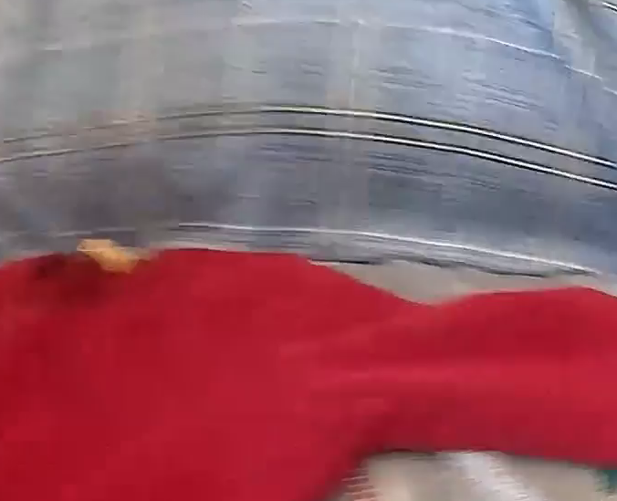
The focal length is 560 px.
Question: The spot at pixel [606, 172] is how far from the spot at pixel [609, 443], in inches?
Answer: 8.8

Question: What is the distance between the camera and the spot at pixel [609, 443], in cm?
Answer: 18.9

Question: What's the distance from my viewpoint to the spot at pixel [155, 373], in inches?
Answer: 9.9

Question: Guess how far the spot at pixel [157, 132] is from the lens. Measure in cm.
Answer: 39.1

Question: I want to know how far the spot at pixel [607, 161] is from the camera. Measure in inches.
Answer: 13.6

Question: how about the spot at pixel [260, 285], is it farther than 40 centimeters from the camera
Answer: no

